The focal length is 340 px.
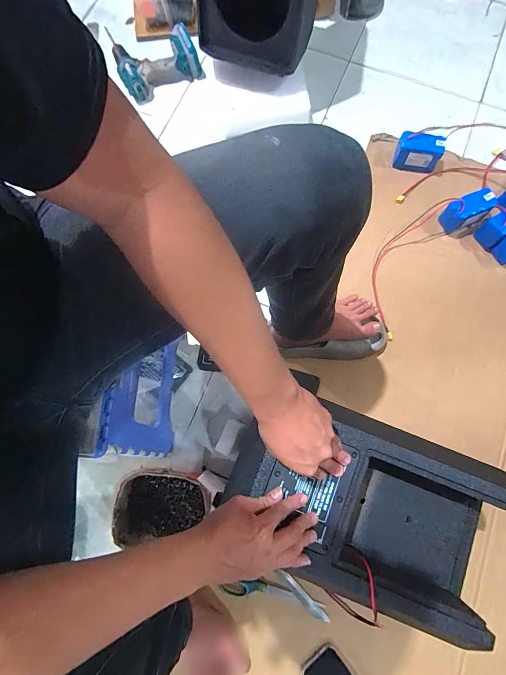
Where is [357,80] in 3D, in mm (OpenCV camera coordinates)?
(318, -758, 1007)

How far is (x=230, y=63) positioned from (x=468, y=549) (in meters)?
1.119

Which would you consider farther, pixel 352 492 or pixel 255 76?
pixel 255 76

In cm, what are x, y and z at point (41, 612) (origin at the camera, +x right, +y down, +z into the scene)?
(-16.2, 21.4, 28.0)

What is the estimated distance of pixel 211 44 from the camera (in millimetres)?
857

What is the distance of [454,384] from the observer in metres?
0.774

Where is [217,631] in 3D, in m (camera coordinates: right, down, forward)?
(-0.062, 0.559, 0.653)

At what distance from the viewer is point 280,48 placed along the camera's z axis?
81.6 centimetres

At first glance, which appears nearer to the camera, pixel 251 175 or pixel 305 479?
pixel 251 175

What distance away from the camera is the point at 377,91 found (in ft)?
3.248

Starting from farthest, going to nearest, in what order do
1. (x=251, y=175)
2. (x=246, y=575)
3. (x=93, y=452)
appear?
(x=93, y=452)
(x=246, y=575)
(x=251, y=175)

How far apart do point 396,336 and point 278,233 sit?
1.971 ft

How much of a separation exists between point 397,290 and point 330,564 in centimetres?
62.9

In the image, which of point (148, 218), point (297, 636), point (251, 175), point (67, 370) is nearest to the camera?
point (148, 218)

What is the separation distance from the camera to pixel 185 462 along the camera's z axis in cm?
78.6

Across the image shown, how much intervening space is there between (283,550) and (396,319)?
0.607m

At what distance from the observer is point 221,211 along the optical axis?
1.044 ft

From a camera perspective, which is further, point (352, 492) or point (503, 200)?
point (503, 200)

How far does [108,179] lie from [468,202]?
85.6 centimetres

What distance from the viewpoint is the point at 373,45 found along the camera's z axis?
3.351ft

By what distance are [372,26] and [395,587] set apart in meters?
1.408

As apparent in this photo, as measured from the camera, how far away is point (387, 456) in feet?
1.510

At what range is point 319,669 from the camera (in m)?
0.644
